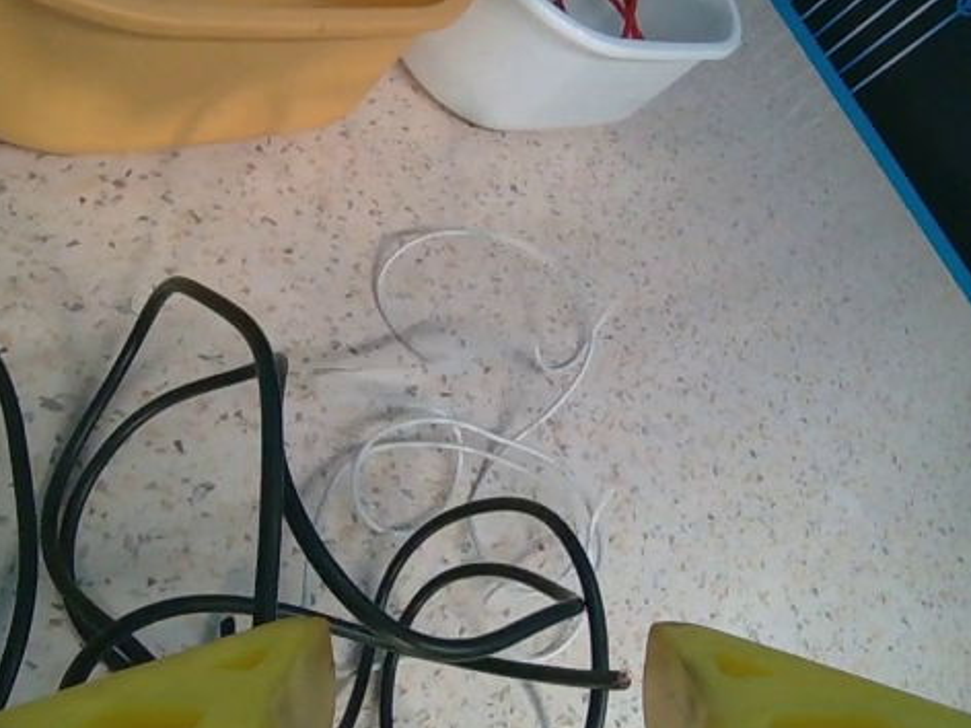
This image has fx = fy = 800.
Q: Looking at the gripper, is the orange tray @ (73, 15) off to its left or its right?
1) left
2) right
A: 1)
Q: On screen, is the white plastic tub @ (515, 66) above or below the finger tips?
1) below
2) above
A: 2)
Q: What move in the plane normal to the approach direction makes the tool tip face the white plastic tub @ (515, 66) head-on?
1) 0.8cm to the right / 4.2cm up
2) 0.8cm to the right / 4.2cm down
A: 1)
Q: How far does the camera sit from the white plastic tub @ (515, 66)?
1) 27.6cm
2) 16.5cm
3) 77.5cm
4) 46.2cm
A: 1)
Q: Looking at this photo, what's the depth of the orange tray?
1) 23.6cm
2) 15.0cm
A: 2)
